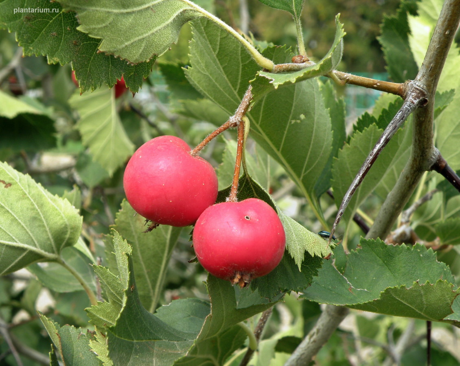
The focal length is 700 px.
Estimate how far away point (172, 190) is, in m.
0.14
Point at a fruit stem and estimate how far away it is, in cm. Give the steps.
Location: (237, 162)
Edges: (233, 201), (243, 119)
Span in pixels = sqrt((243 - 233)^2 + (201 - 119)^2) = 83 px
Physical span: about 1.8 cm
Depth = focal length * physical span / span in pixels = 700 * 1.8 / 83 = 15.2 cm
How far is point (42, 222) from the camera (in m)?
0.19
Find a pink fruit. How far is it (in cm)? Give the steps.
Location: (169, 182)
Edges: (130, 159), (210, 205)
Span in pixels = sqrt((210 - 130)^2 + (205 - 159)^2) = 92 px
Physical span: about 1.9 cm
Depth = focal length * physical span / span in pixels = 700 * 1.9 / 92 = 14.5 cm
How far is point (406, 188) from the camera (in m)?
0.17
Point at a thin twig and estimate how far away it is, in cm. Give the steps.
Location: (379, 145)
Edges: (329, 241), (420, 88)
Span in pixels = sqrt((420 - 329)^2 + (241 - 88)^2) = 178 px
Physical span: about 3.5 cm
Depth = focal length * physical span / span in pixels = 700 * 3.5 / 178 = 13.8 cm
